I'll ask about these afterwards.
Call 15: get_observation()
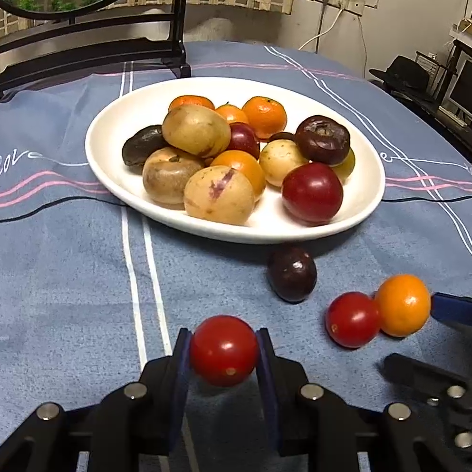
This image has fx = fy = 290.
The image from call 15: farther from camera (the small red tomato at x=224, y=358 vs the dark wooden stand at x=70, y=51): dark wooden stand
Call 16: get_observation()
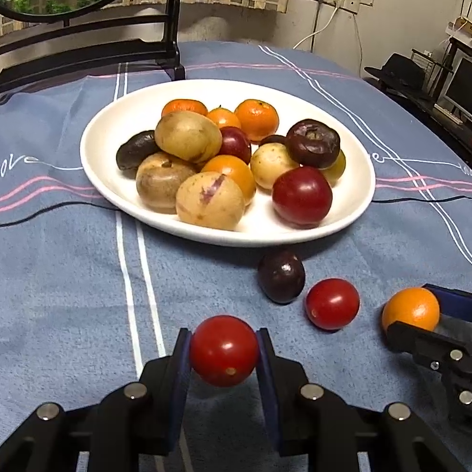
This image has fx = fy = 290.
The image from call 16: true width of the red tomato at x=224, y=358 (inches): 1.0
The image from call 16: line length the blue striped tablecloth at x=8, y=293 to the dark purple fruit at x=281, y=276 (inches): 6.8
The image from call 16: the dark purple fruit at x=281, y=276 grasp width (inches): 1.1
